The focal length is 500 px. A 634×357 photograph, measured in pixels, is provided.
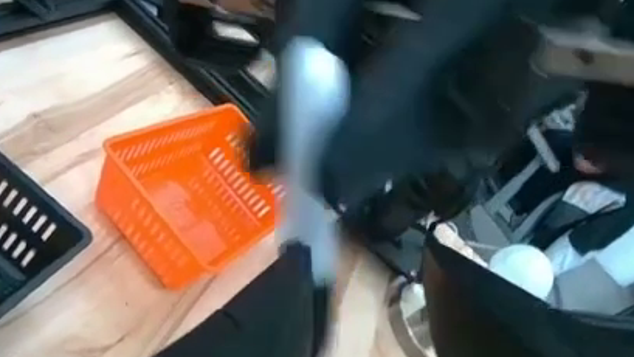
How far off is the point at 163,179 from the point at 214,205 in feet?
0.159

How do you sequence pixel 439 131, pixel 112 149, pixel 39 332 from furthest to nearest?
pixel 112 149 → pixel 39 332 → pixel 439 131

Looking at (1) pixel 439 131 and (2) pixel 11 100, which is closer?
(1) pixel 439 131

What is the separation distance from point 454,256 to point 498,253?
39.9 centimetres

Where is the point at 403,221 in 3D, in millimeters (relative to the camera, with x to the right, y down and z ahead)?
(93, 45, 532)

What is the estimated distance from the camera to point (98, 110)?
417 millimetres

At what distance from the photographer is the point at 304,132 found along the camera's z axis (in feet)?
0.325

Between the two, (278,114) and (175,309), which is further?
(175,309)

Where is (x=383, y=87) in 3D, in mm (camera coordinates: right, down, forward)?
(14, -19, 107)

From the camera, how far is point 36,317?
0.288 m

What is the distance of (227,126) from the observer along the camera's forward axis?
447 millimetres

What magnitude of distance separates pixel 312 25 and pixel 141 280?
0.277m

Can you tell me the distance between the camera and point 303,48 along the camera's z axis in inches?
4.25

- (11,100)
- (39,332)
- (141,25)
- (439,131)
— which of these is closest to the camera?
(439,131)

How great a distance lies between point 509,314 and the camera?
7.2 centimetres

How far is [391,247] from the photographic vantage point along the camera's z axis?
1.794ft

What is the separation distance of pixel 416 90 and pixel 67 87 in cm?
37.8

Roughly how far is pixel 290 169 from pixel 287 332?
0.039 m

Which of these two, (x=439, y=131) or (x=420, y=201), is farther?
(x=420, y=201)

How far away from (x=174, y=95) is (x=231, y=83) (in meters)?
0.077

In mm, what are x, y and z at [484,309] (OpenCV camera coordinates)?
(25, 20, 75)

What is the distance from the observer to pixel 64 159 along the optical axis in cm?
36.6

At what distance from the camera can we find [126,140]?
0.341 m
